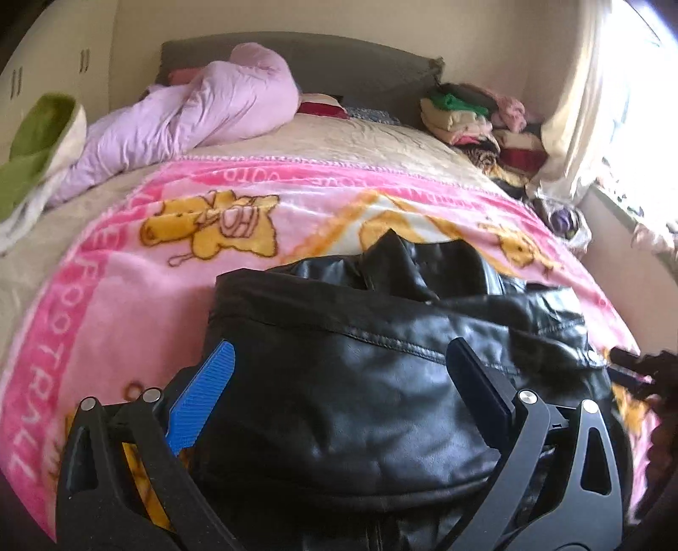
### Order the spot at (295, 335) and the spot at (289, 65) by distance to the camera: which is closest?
spot at (295, 335)

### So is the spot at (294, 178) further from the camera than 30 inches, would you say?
nope

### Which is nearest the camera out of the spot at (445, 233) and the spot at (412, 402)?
spot at (412, 402)

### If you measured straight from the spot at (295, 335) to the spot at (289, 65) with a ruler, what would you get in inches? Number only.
74.4

